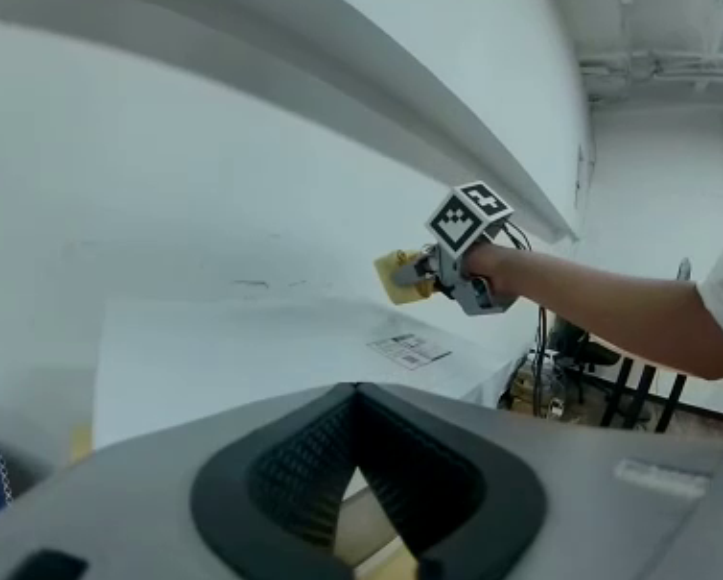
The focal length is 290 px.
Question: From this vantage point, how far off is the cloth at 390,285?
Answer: Around 47.5 cm.

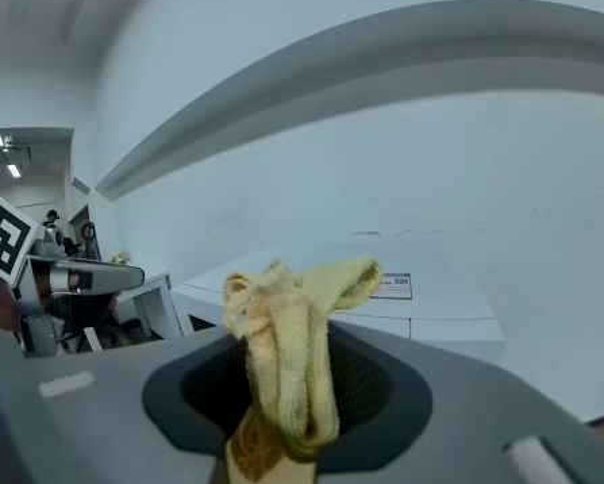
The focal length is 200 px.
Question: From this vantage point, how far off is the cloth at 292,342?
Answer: Around 8.1 cm.

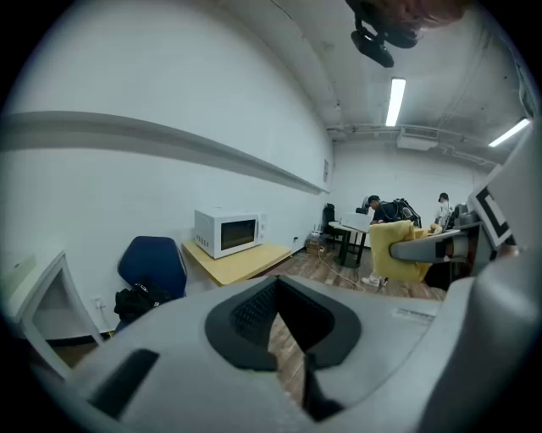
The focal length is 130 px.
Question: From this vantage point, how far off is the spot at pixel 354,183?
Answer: Around 352.4 cm.

